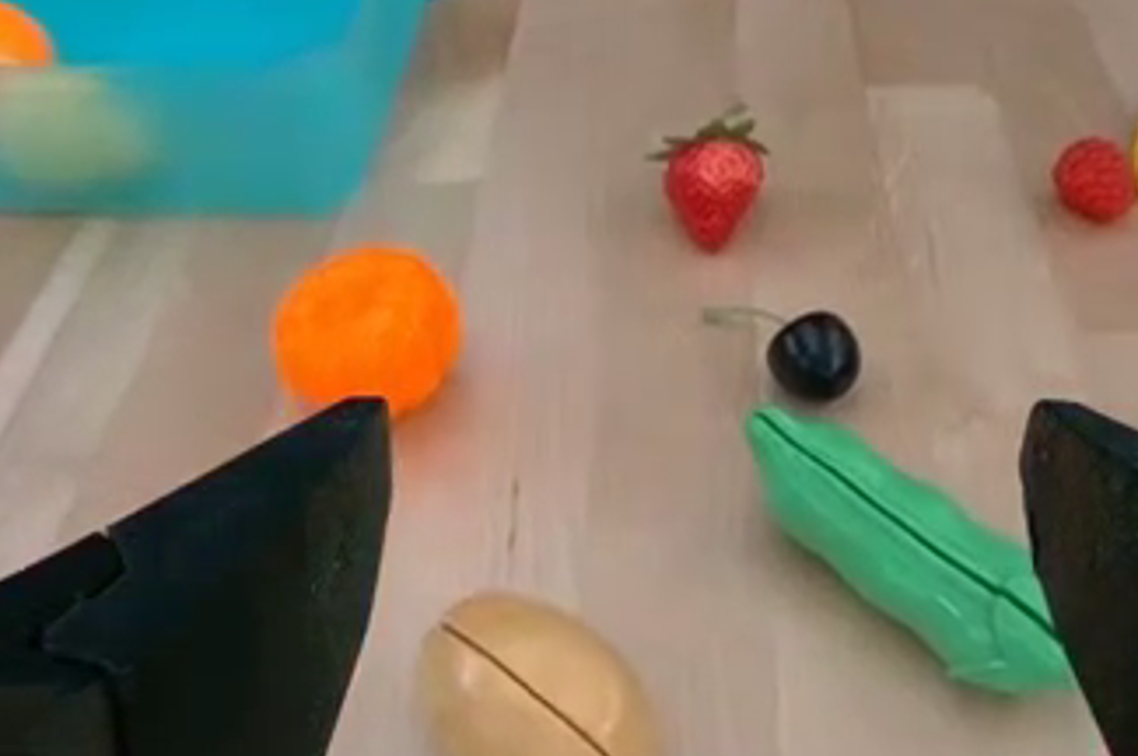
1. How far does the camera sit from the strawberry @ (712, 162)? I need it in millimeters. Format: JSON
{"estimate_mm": 358}
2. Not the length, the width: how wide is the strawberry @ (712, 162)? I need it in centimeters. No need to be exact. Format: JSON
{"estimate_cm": 3}
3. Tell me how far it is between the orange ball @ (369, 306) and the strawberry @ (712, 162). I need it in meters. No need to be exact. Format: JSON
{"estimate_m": 0.12}
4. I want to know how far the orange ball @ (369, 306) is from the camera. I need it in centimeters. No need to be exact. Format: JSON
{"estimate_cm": 30}
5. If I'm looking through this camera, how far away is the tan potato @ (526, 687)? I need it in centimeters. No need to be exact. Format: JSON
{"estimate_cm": 22}
